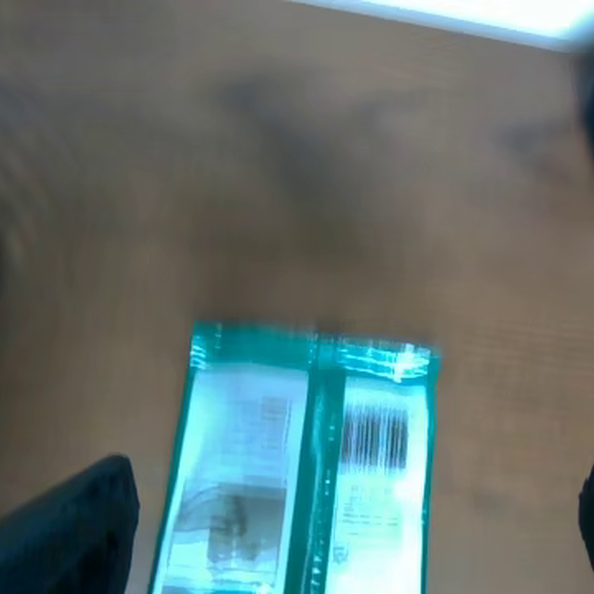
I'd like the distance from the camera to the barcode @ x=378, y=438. I'd estimate 28.6 cm.
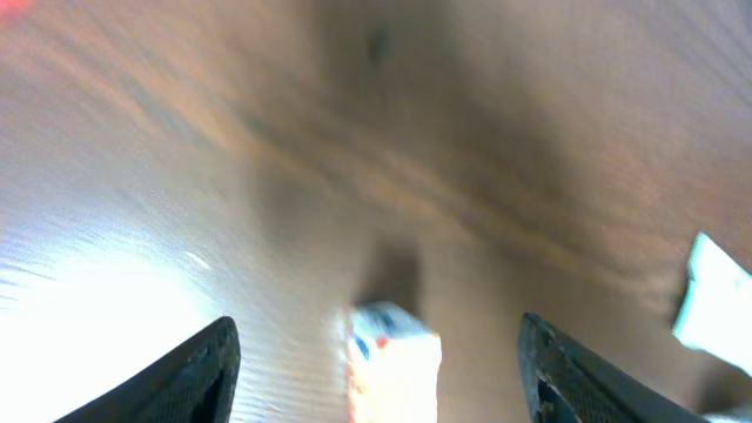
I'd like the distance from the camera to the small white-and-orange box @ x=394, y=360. I'd estimate 15.7 cm.
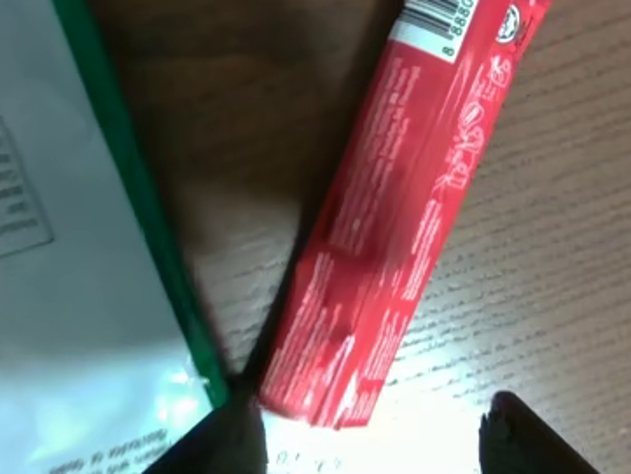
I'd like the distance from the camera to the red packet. I'd estimate 11.9 cm.
